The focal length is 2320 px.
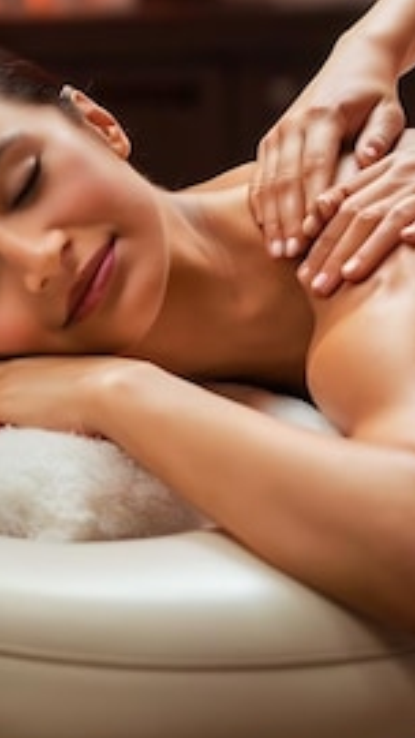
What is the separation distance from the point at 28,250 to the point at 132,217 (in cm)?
9

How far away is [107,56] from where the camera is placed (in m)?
2.66

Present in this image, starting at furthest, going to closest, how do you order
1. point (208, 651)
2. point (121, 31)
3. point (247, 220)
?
point (121, 31)
point (247, 220)
point (208, 651)

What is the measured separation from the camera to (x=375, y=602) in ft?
4.25

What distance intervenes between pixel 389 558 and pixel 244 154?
152 cm

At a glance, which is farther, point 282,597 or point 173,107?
point 173,107

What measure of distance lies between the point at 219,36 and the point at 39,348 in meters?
1.24

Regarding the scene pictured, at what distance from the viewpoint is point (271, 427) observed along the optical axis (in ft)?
4.41

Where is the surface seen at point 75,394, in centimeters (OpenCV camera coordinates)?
(-8, 2, 147)

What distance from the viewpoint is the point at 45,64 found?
2639 millimetres

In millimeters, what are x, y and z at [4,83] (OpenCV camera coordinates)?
(-136, -190, 1543)

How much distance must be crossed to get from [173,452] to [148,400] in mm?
46

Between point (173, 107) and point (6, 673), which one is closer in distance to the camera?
point (6, 673)

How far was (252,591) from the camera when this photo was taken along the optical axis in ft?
4.27

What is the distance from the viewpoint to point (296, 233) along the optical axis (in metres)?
1.59

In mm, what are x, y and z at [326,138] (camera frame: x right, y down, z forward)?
(83, -160, 1607)

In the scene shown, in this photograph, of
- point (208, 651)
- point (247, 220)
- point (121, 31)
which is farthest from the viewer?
point (121, 31)

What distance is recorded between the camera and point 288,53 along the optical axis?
277 centimetres

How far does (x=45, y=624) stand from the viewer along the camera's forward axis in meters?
1.30

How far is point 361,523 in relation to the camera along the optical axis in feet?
4.22

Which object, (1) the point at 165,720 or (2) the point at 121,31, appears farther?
(2) the point at 121,31

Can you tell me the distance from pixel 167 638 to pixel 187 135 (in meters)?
1.50

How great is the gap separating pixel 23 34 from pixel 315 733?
1467mm
